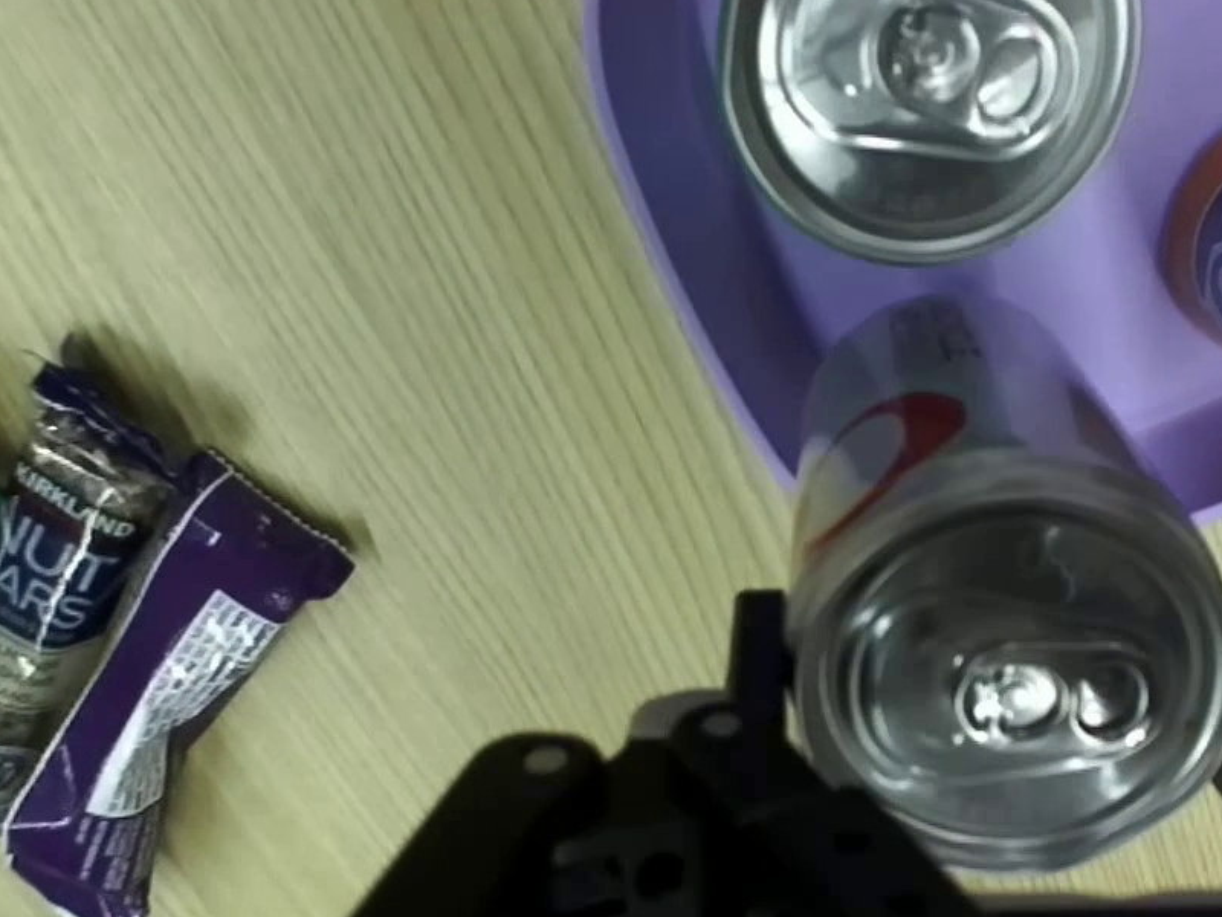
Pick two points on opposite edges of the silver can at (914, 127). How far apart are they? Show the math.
Actual span ≈ 5.3 cm
Edges: (730, 127), (1117, 127)
Span in pixels = 1117 − 730 = 387 px
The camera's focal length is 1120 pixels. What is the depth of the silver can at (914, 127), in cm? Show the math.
Distance from the camera = focal length × actual span / span in pixels = 1120 × 5.3 / 387 = 15.3 cm
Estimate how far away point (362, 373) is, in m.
0.275
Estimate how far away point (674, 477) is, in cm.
28.3
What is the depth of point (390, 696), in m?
0.311
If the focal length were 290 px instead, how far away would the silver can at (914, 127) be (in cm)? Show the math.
Distance from the camera = focal length × actual span / span in pixels = 290 × 5.3 / 387 = 4.0 cm
